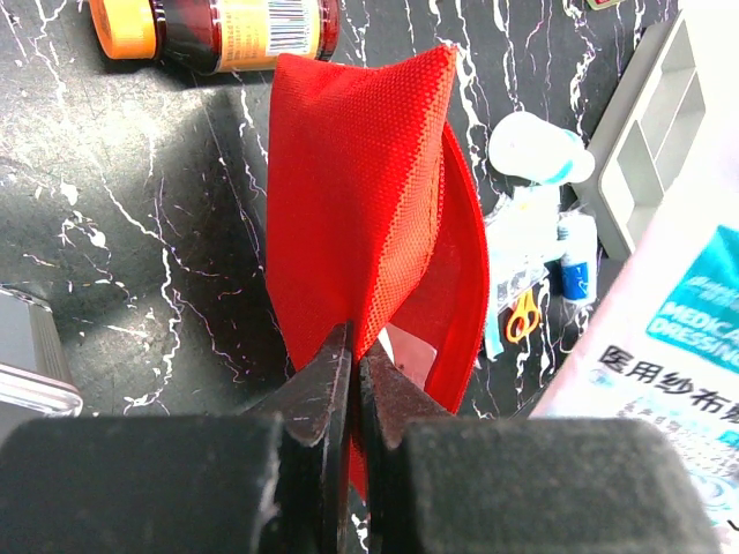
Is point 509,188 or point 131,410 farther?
point 509,188

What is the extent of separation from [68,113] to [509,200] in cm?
28.9

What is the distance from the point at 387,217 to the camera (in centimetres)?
10.5

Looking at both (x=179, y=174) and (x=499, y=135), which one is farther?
(x=499, y=135)

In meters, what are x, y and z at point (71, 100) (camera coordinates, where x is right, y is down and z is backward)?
(-0.121, -0.075, -0.186)

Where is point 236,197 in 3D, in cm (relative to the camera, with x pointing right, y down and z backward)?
(-6.5, -4.3, -23.5)

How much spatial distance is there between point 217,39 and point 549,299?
14.55 inches

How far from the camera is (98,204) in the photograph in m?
0.198

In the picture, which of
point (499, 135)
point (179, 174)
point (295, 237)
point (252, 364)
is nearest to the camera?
point (295, 237)

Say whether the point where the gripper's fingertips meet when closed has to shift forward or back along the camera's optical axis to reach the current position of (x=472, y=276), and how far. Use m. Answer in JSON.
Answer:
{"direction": "forward", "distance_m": 0.021}

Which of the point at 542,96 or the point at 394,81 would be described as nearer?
the point at 394,81

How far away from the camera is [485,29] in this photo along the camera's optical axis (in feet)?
1.087

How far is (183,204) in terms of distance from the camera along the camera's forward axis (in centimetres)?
22.0

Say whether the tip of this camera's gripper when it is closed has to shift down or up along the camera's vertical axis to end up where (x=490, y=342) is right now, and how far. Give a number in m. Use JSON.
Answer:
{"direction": "down", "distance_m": 0.033}

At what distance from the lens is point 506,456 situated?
0.032m

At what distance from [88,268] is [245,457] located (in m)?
0.202

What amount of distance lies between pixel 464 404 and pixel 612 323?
28.7cm

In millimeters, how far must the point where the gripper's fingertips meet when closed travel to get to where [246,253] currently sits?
116

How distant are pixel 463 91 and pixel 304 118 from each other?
0.755 ft

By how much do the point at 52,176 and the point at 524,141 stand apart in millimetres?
290

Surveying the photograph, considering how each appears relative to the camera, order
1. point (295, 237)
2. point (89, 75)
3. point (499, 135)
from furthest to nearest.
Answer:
point (499, 135) > point (89, 75) > point (295, 237)

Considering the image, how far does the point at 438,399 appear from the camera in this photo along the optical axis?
191 mm

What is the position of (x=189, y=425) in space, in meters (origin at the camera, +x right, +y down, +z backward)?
(-0.013, 0.011, -0.033)

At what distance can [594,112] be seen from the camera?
440mm

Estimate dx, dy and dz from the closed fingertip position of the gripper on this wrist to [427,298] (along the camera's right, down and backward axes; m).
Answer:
(0.029, -0.012, -0.035)

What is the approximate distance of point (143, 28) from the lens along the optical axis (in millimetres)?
170

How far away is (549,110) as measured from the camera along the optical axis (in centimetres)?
39.3
